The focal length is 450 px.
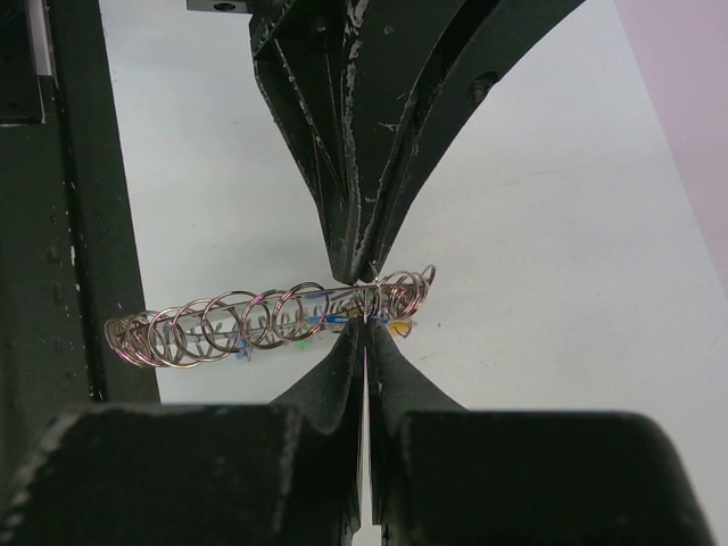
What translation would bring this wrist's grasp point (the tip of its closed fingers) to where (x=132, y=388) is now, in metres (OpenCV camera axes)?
(-0.172, 0.065, 0.173)

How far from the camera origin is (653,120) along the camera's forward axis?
0.636 meters

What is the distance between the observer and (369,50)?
96 millimetres

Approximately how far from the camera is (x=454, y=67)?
106 mm

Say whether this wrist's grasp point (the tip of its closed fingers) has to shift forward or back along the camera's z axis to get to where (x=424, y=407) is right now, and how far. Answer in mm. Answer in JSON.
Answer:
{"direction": "back", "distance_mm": 73}

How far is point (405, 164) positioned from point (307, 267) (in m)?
0.275

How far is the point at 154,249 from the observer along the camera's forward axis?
0.351 metres

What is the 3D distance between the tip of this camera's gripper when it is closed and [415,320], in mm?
273

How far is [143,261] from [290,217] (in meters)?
0.125

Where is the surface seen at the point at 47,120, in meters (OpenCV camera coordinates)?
(-0.250, -0.122, 0.342)

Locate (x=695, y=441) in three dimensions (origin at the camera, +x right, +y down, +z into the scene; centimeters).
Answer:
(37.4, 19.0, 50.4)

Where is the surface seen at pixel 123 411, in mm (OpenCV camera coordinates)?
(-19, 10, 34)

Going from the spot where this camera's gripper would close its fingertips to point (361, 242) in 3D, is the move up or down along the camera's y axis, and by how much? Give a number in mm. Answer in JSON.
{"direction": "up", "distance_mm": 28}

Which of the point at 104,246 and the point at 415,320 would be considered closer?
the point at 104,246

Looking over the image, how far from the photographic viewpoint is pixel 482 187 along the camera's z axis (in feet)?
1.606

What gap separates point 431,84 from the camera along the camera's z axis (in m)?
0.112

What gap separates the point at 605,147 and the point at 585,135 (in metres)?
0.035

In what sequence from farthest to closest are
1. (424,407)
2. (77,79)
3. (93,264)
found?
(77,79), (93,264), (424,407)

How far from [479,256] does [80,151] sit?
374 millimetres

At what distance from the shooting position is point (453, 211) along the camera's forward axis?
46.6 centimetres

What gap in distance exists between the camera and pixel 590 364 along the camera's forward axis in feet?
1.575

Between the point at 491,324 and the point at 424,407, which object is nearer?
the point at 424,407

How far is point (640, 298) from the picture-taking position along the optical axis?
53.4 centimetres

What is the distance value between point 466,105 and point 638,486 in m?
0.106

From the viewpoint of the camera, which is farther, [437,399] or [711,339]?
[711,339]

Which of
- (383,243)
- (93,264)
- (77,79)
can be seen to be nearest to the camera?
(383,243)

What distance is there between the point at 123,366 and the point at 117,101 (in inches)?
8.67
